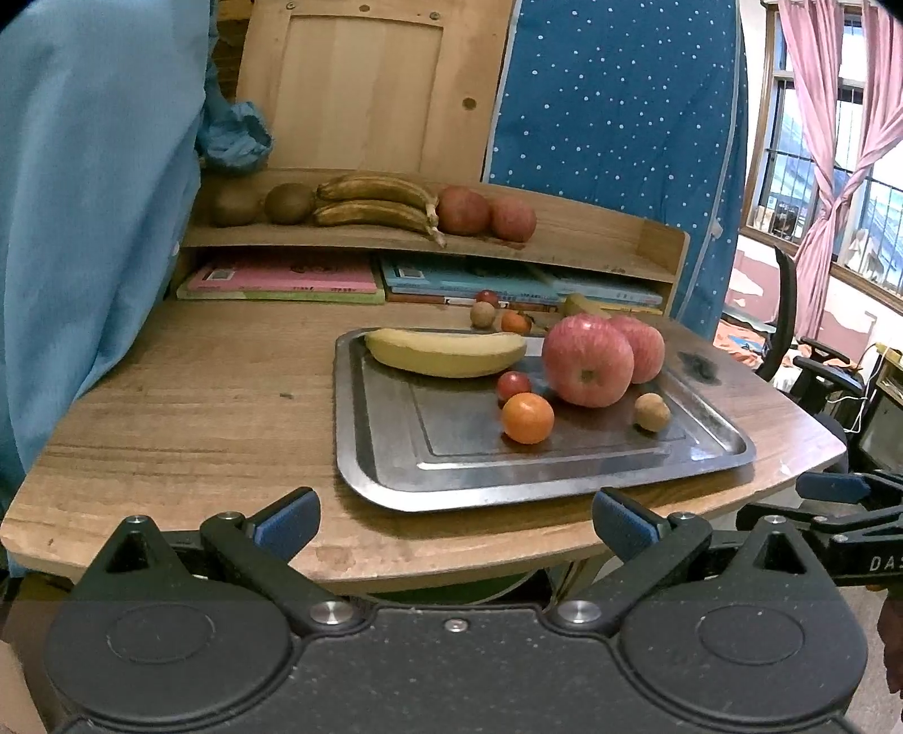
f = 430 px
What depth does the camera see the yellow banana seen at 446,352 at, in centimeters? 30.0 centimeters
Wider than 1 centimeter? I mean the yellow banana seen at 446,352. yes
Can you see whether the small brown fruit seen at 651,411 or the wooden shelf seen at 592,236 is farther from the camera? the wooden shelf
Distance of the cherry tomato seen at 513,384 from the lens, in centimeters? 28.8 centimeters
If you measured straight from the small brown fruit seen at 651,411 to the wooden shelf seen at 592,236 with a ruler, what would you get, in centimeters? 42.5 centimeters
